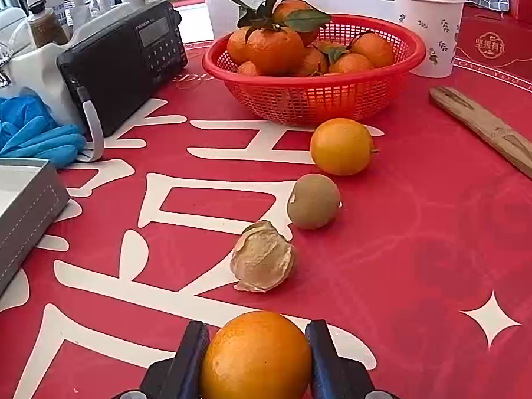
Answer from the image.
**Question:** Given the location of the black radio seen at column 124, row 64, what camera-frame translation (left/right, up/down, forward/back) would bring the brown fruit seen at column 314, row 201 to it? (Unit: metres)
**Answer:** 0.148 m left, 0.140 m up, 0.118 m forward

**Question:** To reach the black radio, does the papery husk fruit seen at column 262, row 257 need to go left or right, judging by the image?
**Answer:** Left

**Question:** To bring the paper cup to the small orange seen at column 256, row 371, should the robot move it toward the left or the right side of the image?
**Answer:** Left

**Question:** When the paper cup is moved over to the small orange seen at column 256, row 371, does it end up farther from the camera or closer to it?
**Answer:** Closer

**Question:** Where is the brown fruit seen at column 314, row 201 vertically in the frame compared to the paper cup, up or down?
**Answer:** Down

**Question:** Looking at the picture, is the paper cup down or up from the papery husk fruit seen at column 262, row 257? Just say which.
**Answer:** Up

**Question:** Is the papery husk fruit seen at column 262, row 257 narrow enough for the fingers, given they open to 0.049 m? Yes or no?
**Answer:** Yes

**Question:** Taking the small orange seen at column 256, row 371 as the starting point, is the black radio up or down in the frame?
**Answer:** Up

